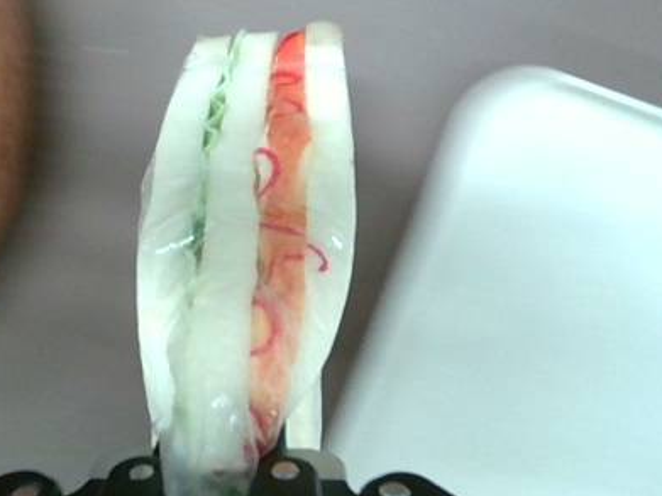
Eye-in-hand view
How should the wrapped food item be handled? It should be held gently so that the soft bread and filling are not crushed and the clear wrapping is not torn.
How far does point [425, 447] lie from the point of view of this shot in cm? About 32.8 cm
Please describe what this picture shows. The picture shows a sandwich in clear wrapping with green and orange-red fillings, held at the dark gripper above a grey surface, with a white tray-like object to the right.
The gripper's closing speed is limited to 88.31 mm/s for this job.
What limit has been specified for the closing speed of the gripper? The closing speed of the gripper is limited to 88.31 mm/s.
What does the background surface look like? The background surface is a plain, smooth grey.
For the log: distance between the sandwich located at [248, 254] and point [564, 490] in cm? About 26.5 cm
